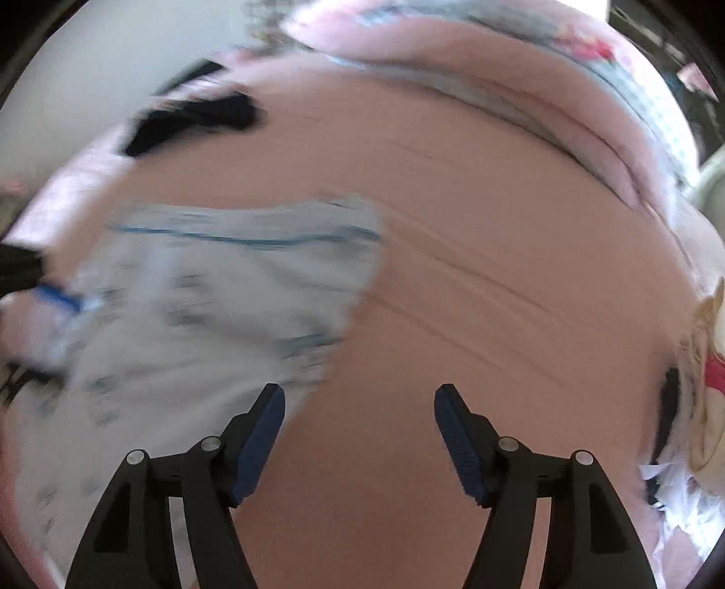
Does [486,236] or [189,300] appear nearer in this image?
[189,300]

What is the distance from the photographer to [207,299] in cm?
17.5

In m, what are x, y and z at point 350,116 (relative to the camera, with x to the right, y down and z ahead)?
(-0.016, -0.308, 0.361)

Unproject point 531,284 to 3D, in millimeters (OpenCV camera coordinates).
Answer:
(143, -25, 205)

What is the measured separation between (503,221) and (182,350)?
29.8 centimetres

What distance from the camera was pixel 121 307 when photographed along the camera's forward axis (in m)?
0.170

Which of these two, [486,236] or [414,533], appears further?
[486,236]

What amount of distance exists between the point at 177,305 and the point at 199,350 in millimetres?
43

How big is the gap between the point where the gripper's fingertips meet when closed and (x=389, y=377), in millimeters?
37

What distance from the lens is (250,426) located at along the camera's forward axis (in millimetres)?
83

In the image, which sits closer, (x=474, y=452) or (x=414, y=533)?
(x=474, y=452)

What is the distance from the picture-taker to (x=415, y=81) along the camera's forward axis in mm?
497

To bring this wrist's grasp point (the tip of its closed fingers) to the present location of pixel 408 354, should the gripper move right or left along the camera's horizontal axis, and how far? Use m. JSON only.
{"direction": "right", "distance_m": 0.028}

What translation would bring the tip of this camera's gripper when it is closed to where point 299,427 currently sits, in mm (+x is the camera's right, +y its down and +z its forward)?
(-36, 27, 16)

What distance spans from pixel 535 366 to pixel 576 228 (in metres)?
0.219

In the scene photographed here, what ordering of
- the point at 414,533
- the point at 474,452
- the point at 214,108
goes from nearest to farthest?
the point at 474,452, the point at 414,533, the point at 214,108

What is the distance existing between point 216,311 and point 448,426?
0.156 m

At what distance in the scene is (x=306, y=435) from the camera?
0.143 meters

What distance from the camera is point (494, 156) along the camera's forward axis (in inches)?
12.70

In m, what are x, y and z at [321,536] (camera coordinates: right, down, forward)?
(-0.021, 0.118, 0.114)

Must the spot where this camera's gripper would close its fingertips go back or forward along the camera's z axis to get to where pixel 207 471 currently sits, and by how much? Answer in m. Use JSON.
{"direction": "back", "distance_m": 0.070}

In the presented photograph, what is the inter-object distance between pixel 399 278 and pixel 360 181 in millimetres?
126

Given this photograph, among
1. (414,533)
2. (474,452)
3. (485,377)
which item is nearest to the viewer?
(474,452)

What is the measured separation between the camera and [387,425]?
0.486 feet

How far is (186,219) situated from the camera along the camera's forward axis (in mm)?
225

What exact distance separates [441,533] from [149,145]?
0.587m

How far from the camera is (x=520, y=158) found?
33.6cm
